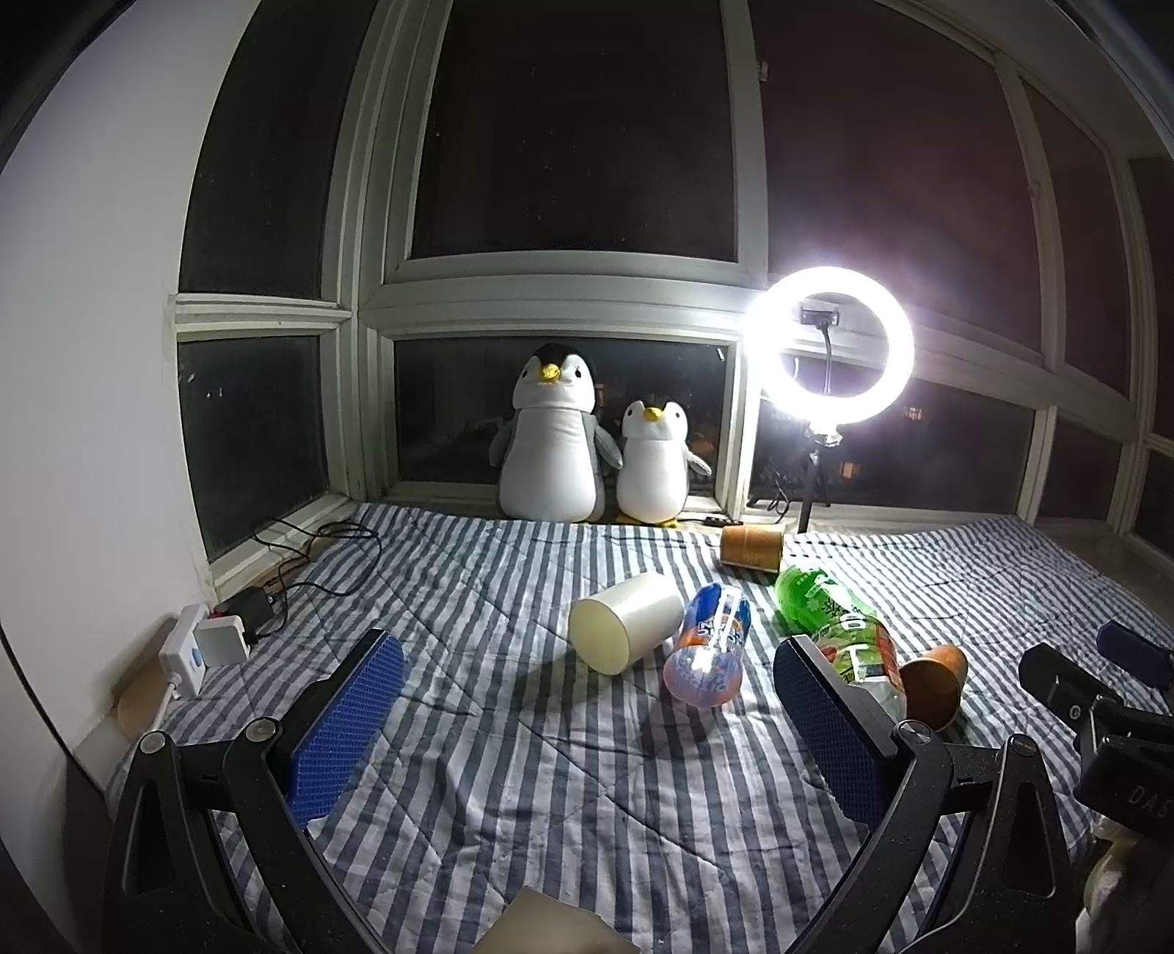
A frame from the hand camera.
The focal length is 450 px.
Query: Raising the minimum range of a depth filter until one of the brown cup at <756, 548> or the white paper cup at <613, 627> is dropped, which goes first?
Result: The white paper cup.
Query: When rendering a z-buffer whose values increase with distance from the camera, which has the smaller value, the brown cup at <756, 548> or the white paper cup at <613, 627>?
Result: The white paper cup.
